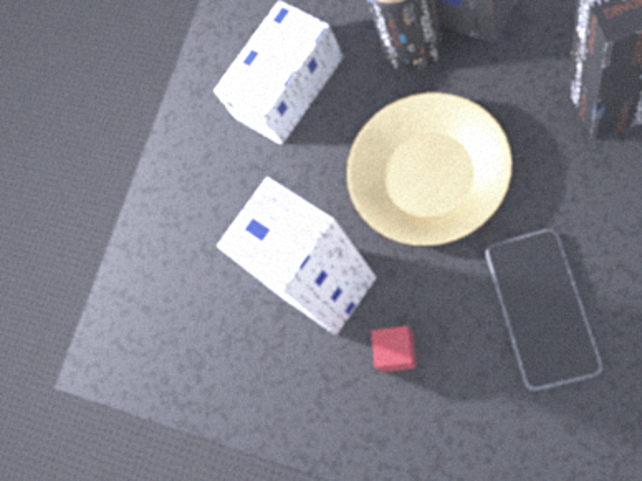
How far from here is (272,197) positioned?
67.5 centimetres

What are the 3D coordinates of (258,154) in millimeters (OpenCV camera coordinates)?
(-71, -99, 912)

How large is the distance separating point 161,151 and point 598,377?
545mm

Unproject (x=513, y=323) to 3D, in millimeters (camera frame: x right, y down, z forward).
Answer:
(188, 81, 777)

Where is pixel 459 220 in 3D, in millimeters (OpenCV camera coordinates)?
(142, -20, 816)

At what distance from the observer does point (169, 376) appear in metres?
0.858

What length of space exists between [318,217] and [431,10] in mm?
286

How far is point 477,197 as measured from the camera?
82.3cm

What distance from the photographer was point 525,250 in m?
0.795

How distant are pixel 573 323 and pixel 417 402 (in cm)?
16.8

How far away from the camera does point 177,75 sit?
972 mm

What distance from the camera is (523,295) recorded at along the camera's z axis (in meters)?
0.782

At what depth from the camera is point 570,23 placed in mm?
865

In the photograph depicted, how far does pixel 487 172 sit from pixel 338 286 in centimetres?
20.8

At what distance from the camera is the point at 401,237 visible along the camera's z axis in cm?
81.7

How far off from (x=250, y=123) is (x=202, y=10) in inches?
7.41

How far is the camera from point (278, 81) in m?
0.852
